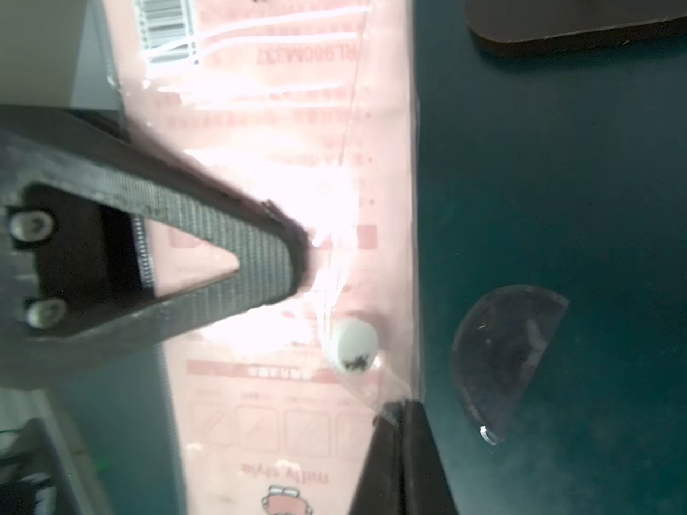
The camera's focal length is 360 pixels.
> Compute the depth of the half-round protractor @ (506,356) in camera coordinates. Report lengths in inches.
9.8 inches
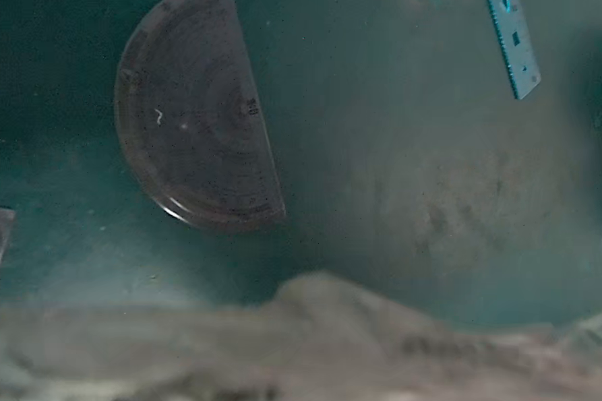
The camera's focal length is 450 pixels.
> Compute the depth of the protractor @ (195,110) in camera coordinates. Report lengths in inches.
7.1 inches
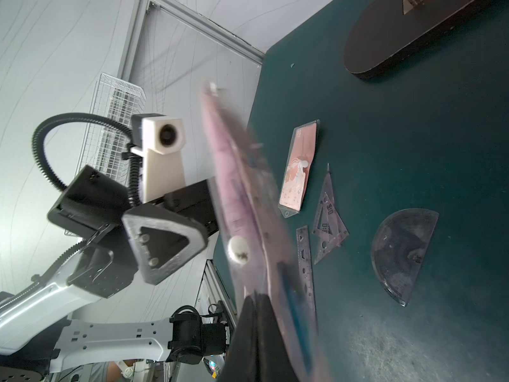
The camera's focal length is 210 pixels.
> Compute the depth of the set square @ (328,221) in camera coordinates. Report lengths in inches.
13.4 inches
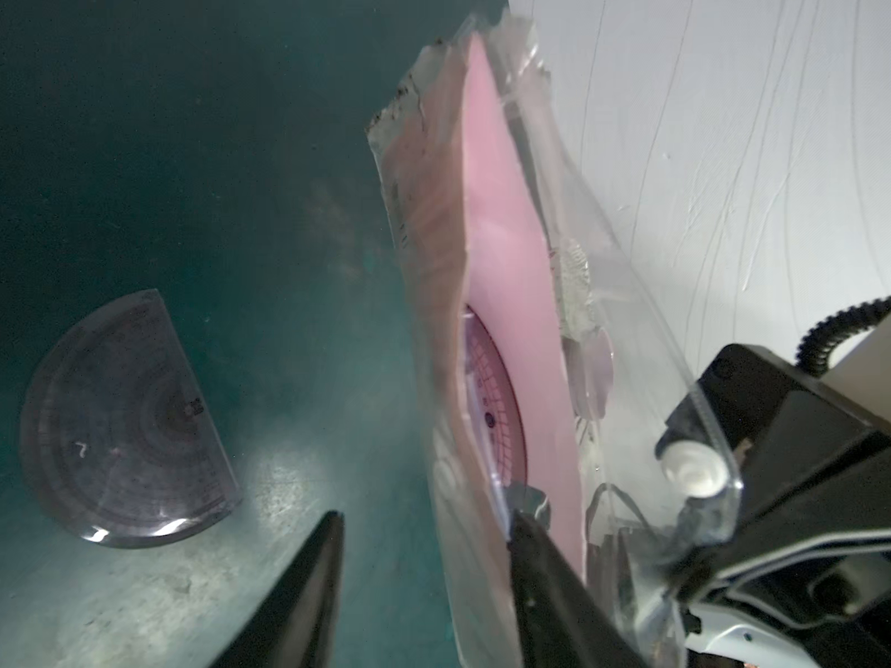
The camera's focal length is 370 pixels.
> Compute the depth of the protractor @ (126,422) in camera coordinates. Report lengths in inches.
5.6 inches
